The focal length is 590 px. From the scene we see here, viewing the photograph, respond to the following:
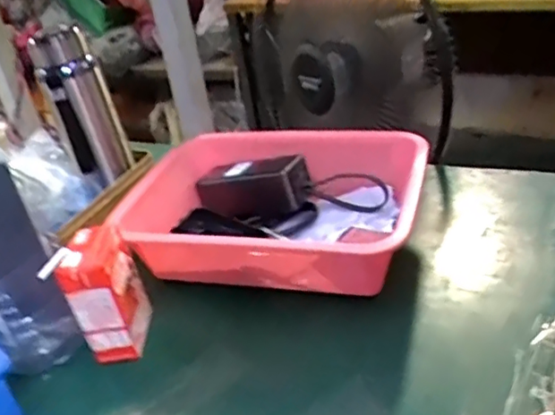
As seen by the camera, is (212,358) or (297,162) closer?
(212,358)

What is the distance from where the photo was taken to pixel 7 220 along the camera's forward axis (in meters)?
0.522

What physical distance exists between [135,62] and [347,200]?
4.483 ft

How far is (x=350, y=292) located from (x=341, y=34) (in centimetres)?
44.9

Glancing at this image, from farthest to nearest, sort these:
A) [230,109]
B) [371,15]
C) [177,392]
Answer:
[230,109] → [371,15] → [177,392]

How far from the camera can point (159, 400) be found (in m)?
0.490

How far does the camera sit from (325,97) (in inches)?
32.05

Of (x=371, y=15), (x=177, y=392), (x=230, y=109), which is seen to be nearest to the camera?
(x=177, y=392)

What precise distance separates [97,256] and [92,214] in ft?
0.686

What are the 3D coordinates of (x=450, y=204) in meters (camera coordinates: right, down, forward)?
(0.198, -0.004, 0.676)

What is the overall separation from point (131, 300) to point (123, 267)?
0.032 metres

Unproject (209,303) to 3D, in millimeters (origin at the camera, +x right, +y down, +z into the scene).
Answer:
(-66, 93, 573)

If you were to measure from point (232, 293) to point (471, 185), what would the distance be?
0.308 metres

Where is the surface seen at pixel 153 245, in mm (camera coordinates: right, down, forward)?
(-117, 36, 560)

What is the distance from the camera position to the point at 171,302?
590mm

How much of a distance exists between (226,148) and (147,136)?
1438 millimetres

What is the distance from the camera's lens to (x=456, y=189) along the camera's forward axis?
0.685 metres

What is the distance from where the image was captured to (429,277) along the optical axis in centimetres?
56.2

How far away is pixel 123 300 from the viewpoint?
20.46 inches

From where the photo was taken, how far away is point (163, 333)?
555mm

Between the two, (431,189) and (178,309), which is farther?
(431,189)

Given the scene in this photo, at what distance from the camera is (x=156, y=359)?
531 millimetres

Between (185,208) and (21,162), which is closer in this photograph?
(185,208)
